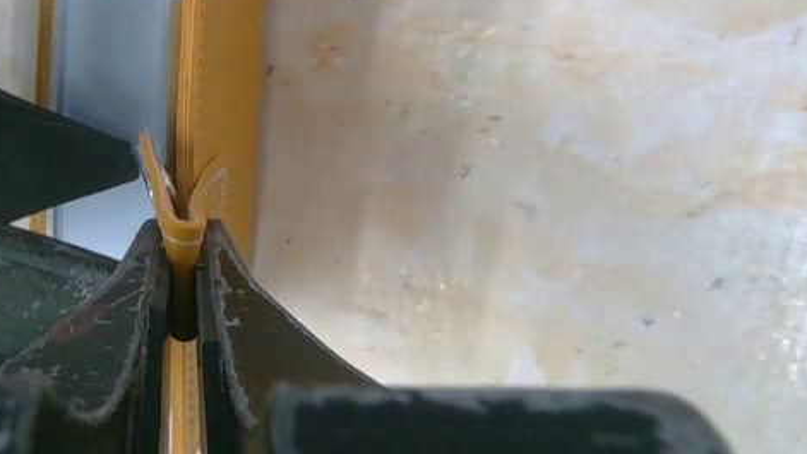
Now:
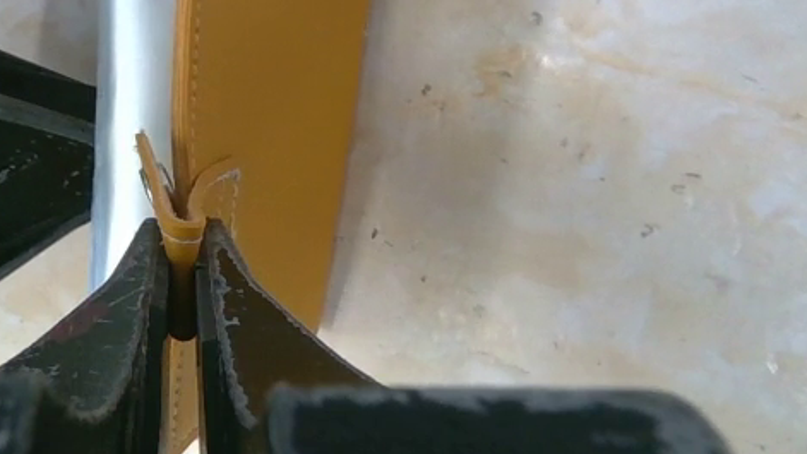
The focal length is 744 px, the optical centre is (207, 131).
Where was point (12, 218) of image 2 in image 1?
moved
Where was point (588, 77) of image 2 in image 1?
[400, 43]
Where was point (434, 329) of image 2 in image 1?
[303, 286]
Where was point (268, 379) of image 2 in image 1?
on the gripper
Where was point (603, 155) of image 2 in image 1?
[421, 109]
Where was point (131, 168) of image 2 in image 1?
moved
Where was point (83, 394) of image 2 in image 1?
on the gripper
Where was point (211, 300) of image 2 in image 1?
on the gripper
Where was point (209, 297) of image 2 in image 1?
on the gripper
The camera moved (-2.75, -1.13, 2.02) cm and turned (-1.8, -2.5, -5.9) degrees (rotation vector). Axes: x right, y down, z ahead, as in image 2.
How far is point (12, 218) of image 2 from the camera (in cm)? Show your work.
Same point in image 1: it moved, so can't triangulate
Depth ≈ 18.7 cm
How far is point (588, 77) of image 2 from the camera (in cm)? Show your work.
Same point in image 1: (400, 43)
Lens distortion: small
Without the rotation = (400, 43) rotated by (1.8, 2.5, 5.9) degrees = (445, 40)
Disparity in x = 445 - 588 = -143 px
Pixels from centre = 445 - 207 = 238 px
Depth = (focal length * move right - pixels from centre * move ahead) / disparity = (744 * (-2.75) - 238 * 2.02) / (-143) = (-2046 - 480.76) / (-143) = -2526.76 / (-143) = 17.7 cm
